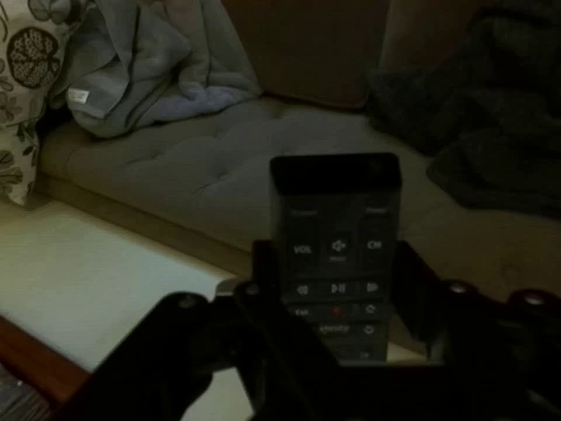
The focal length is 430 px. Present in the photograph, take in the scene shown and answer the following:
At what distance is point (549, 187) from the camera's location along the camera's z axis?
63.5cm

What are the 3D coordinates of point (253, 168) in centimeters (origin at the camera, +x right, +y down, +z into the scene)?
(-5.1, -8.0, 81.0)

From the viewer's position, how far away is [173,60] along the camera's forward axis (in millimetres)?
963

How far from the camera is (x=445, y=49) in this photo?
0.72 meters

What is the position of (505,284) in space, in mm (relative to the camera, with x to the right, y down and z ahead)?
(309, 102, 612)

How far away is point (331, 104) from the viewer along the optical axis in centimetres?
90.0

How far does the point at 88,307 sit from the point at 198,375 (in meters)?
0.62

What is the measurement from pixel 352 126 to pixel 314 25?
0.695 ft

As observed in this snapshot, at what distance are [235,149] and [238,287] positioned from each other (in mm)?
761

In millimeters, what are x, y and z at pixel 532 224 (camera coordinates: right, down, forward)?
(365, 20, 647)

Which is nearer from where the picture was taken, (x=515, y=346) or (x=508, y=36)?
(x=515, y=346)

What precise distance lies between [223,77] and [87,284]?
1.778ft

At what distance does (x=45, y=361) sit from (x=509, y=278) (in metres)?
0.60

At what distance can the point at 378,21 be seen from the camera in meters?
0.76

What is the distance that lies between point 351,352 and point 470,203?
59.4cm

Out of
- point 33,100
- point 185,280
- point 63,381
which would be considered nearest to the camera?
point 63,381

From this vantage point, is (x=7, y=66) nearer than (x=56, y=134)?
Yes

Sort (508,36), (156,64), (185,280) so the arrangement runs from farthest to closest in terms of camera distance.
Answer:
(156,64), (185,280), (508,36)

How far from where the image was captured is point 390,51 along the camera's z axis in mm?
769

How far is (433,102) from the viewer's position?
2.431 ft

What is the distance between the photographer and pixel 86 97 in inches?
34.28

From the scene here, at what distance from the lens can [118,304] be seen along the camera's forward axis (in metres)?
0.67

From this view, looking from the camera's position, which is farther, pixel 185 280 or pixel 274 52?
pixel 274 52
